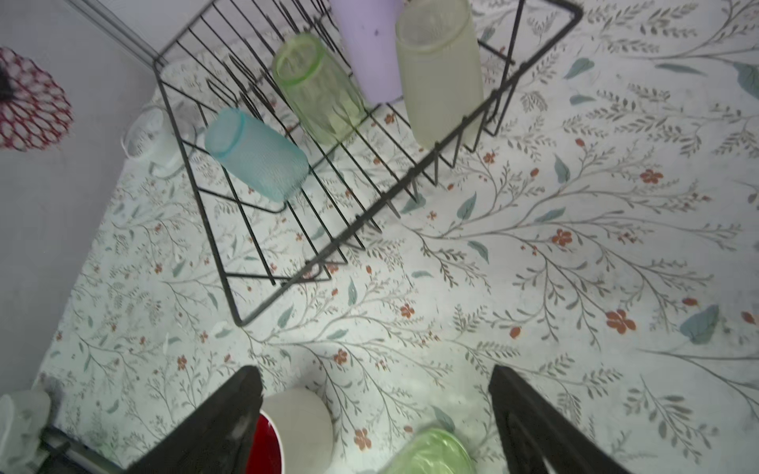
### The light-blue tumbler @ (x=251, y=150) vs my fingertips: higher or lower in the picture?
Higher

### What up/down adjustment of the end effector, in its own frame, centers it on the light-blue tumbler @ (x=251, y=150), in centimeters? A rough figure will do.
Up: 3 cm

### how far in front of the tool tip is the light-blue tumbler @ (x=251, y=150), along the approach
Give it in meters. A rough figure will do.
~0.23 m

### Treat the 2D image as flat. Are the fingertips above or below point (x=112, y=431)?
Above

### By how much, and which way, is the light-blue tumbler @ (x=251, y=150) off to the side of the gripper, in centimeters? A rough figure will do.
Left: 13 cm

